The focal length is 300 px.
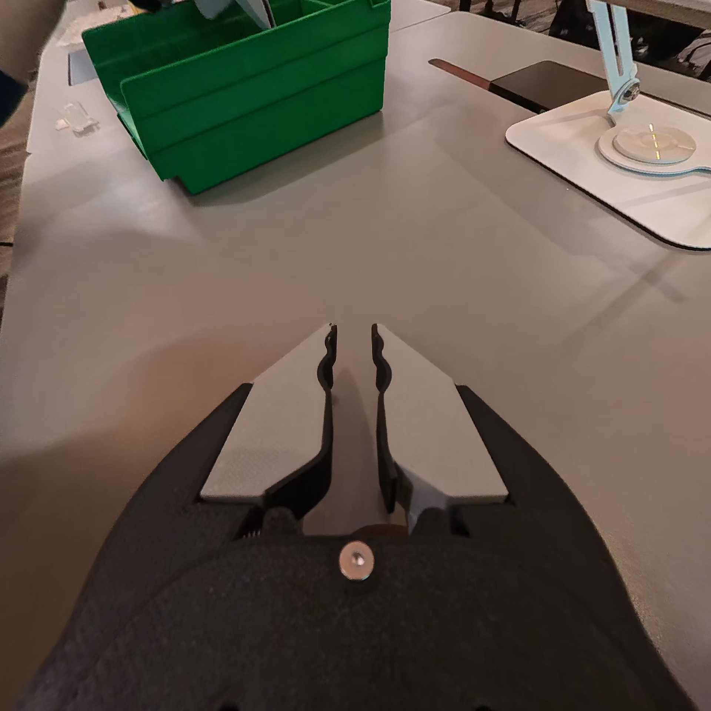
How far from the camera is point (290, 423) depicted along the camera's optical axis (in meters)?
0.081

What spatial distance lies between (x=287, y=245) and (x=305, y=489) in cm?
24.9

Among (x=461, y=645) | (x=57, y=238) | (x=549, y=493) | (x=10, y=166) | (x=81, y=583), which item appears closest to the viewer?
(x=461, y=645)

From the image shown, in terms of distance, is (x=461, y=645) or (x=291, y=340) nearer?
(x=461, y=645)

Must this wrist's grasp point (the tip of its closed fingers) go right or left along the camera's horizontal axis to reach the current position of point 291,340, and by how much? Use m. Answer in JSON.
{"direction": "left", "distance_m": 0.047}

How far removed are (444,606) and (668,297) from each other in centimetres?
26.9

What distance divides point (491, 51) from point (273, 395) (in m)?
0.623

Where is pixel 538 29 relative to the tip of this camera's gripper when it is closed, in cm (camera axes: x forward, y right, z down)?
(211.6, 139.3, -246.3)

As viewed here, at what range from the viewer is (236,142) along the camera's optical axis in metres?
0.314

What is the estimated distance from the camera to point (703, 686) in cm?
11.7

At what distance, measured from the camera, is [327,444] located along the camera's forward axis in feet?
0.244

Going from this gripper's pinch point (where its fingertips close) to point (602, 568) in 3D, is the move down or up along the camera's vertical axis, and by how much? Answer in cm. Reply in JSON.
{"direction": "down", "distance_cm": 5.2}

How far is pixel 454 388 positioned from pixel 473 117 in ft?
1.329

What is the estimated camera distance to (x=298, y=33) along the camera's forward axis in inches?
10.83

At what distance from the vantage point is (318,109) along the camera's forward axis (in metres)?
0.336

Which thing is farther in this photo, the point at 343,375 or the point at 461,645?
the point at 343,375

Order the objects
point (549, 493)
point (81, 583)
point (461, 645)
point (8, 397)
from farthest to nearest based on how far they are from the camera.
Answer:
1. point (8, 397)
2. point (81, 583)
3. point (549, 493)
4. point (461, 645)

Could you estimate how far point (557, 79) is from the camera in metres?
0.378

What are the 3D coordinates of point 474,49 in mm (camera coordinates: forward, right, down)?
(450, 180, -461)

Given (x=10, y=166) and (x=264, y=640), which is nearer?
(x=264, y=640)

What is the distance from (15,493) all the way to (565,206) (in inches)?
17.96

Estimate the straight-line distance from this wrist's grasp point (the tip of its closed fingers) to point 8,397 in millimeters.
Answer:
270

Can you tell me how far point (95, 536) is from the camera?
168 millimetres

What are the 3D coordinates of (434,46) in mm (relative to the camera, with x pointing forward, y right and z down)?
(474, 125, -492)

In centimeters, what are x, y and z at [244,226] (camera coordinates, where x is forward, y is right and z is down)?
(29.5, -11.0, -12.8)

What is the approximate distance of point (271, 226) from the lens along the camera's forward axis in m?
0.291

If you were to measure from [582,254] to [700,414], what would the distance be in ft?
0.427
